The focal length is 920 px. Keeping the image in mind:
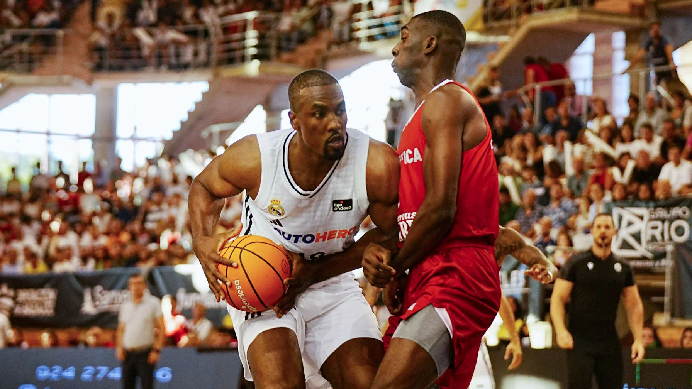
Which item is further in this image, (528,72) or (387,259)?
(528,72)

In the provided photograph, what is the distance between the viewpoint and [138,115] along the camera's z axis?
27841mm

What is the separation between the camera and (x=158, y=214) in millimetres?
18381

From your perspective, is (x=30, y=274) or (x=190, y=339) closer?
(x=190, y=339)

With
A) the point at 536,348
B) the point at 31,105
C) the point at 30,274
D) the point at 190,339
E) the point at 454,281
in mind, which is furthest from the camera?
the point at 31,105

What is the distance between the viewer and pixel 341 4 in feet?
72.7

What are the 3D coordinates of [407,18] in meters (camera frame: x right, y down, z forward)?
(1.27, -3.62, 19.00)

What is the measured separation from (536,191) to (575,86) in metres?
3.57

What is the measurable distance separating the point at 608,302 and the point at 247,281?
4.41 meters

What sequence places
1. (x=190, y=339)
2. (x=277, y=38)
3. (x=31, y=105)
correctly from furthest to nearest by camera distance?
(x=31, y=105)
(x=277, y=38)
(x=190, y=339)

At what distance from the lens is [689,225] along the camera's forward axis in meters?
10.5

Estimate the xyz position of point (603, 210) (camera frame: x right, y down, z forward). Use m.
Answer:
(3.01, 0.19, 10.82)

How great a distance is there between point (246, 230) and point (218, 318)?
8413 mm

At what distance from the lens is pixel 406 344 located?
4308 mm

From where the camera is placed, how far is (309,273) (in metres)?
5.01

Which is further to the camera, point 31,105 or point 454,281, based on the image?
point 31,105

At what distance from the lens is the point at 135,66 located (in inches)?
997

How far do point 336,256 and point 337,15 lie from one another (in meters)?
18.1

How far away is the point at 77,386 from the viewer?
11769mm

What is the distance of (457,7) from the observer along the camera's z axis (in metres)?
17.6

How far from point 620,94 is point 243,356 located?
686 inches

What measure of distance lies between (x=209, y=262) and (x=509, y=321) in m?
3.66

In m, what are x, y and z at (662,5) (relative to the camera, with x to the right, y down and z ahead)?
(5.86, -3.49, 17.12)
